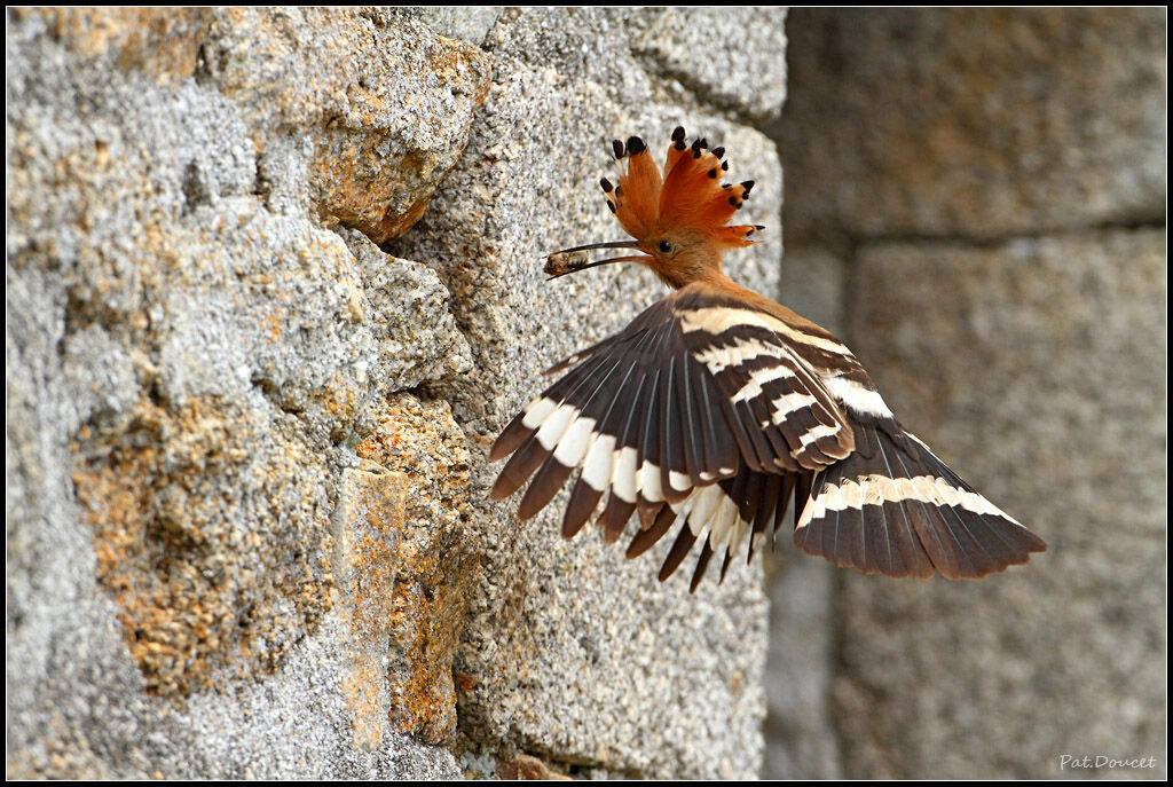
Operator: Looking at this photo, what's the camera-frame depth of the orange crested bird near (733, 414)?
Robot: 96.3 centimeters.
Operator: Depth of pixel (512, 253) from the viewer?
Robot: 100.5 centimeters.
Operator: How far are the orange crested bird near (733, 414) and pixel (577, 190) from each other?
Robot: 17.3 centimeters.
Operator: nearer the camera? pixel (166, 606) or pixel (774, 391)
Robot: Pixel (166, 606).
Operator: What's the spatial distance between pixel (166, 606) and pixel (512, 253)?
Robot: 26.6 centimeters.
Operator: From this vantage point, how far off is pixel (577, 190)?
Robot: 107.0 centimeters.
